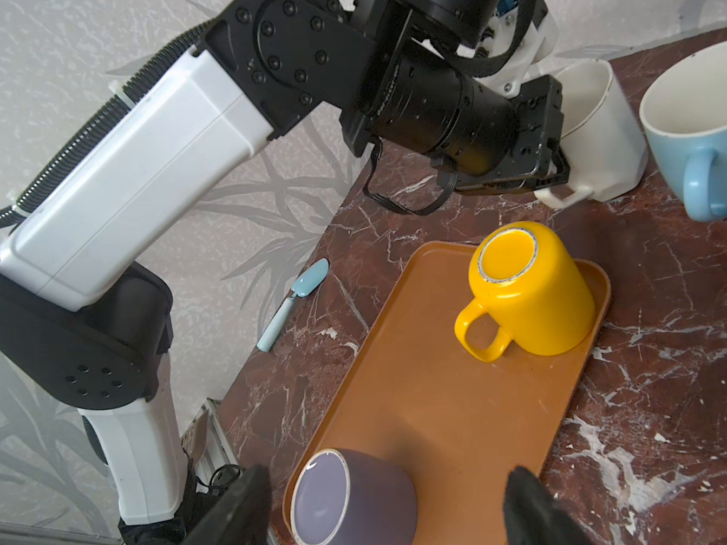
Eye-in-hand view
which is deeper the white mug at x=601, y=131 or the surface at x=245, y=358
surface at x=245, y=358
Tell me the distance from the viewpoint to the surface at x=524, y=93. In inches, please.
10.1
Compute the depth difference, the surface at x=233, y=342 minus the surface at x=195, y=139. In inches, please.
23.7
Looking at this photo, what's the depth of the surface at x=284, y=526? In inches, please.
17.9
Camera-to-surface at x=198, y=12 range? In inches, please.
27.0
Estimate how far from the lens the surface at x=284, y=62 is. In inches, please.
7.4
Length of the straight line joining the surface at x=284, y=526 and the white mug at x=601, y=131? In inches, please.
20.7
